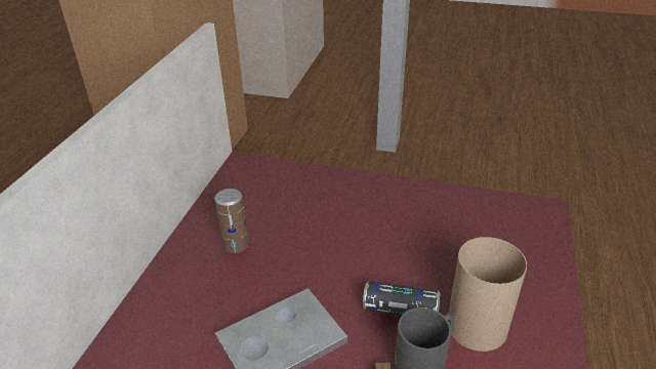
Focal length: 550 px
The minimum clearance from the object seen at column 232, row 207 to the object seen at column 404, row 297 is 27 cm.
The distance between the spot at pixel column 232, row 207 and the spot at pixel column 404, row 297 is 37 cm.
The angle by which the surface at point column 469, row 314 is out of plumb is 0 degrees.
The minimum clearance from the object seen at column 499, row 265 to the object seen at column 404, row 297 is 2 cm.
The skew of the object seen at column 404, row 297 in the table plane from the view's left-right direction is 11 degrees.
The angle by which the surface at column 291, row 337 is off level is 0 degrees.
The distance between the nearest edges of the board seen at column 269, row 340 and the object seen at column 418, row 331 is 9 cm.
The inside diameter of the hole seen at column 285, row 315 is 3 cm.
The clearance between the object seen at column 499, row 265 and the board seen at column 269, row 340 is 18 cm.
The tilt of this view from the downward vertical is 53 degrees.
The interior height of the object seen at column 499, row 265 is 16 cm.
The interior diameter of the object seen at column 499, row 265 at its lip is 10 cm.
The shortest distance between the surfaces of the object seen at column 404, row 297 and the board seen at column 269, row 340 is 6 cm.
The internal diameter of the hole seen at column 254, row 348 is 5 cm.
